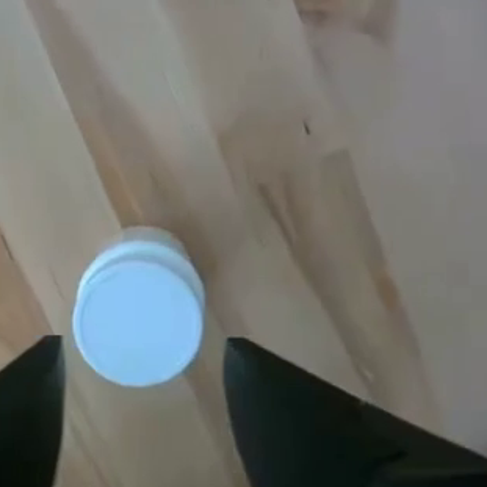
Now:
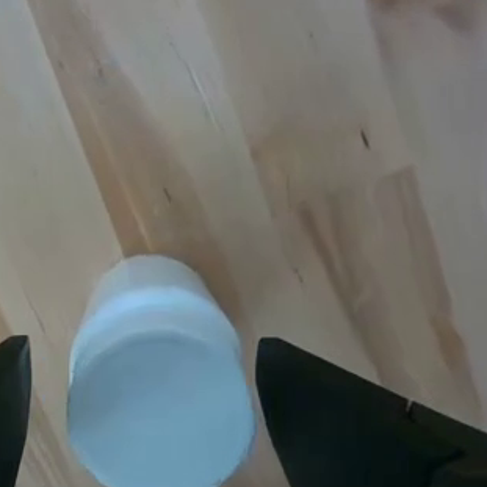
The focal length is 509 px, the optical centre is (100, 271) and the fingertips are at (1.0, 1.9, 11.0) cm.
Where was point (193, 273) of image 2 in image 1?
[175, 239]
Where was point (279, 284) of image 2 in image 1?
[245, 246]
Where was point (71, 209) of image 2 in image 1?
[78, 192]
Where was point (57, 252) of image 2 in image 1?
[68, 227]
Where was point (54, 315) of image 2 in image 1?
[67, 278]
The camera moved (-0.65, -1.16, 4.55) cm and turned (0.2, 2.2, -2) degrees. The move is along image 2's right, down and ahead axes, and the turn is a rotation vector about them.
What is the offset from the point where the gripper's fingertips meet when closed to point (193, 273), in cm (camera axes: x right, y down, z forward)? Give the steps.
In image 1: (175, 239)
Lens distortion: small
Corrected for the turn = (175, 239) rotated by (-0.2, -2.2, 2) degrees = (156, 243)
Parallax in x = 156 - 193 = -37 px
Pixels from centre = 156 - 100 = 56 px
Depth = (focal length * move right - pixels from centre * move ahead) / parallax = (509 * (-0.65) - 56 * 4.55) / (-37) = (-330.85 - 254.8) / (-37) = -585.65 / (-37) = 15.8 cm
Right of the camera = (x - centre x) * depth / focal length = (193 - 100) * 15.8 / 509 = 2.9 cm
Down from the camera = (y - centre y) * depth / focal length = (273 - 271) * 15.8 / 509 = 0.1 cm
Offset = (right, down, depth) - fingertips = (2.9, 0.1, 15.8) - (1.0, 1.9, 11.0) = (1.9, -1.8, 4.8) cm
Between the fingers? no
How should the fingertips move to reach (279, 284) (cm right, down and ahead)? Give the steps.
In image 1: (245, 246)
Lens distortion: small
Corrected for the turn = (245, 246) rotated by (-0.2, -2.2, 2) degrees = (225, 253)
Parallax in x = 225 - 279 = -54 px
Pixels from centre = 225 - 100 = 125 px
Depth = (focal length * move right - pixels from centre * move ahead) / parallax = (509 * (-0.65) - 125 * 4.55) / (-54) = (-330.85 - 568.75) / (-54) = -899.6 / (-54) = 16.7 cm
Right of the camera = (x - centre x) * depth / focal length = (279 - 100) * 16.7 / 509 = 5.9 cm
Down from the camera = (y - centre y) * depth / focal length = (284 - 271) * 16.7 / 509 = 0.4 cm
Offset = (right, down, depth) - fingertips = (5.9, 0.4, 16.7) - (1.0, 1.9, 11.0) = (4.9, -1.5, 5.7) cm
Between the fingers? no
